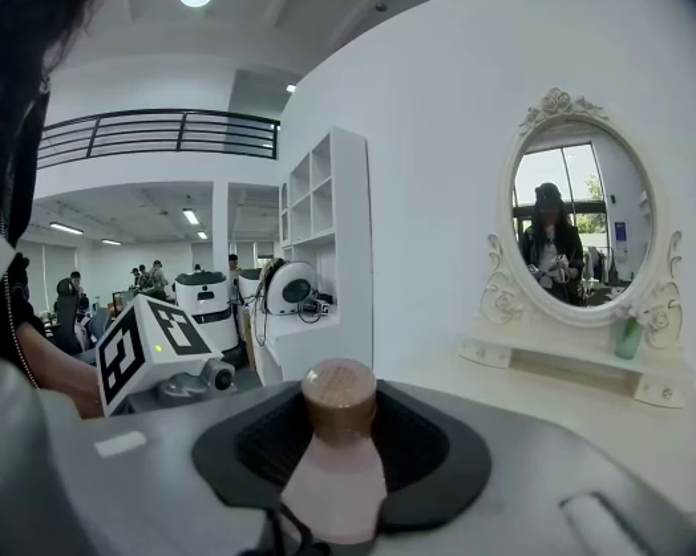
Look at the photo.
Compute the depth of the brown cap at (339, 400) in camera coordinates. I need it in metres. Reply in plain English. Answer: 0.08 m from the camera.
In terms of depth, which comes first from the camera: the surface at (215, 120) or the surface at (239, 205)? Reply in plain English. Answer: The surface at (215, 120) is closest.
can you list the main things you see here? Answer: mirror, white shelves, black railing, marker cube, white robots, bottle with a brownish cap, small vase, people
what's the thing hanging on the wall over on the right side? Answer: an oval mirror with an ornate cream frame
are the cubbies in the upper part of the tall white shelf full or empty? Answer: the upper cubbies look empty.
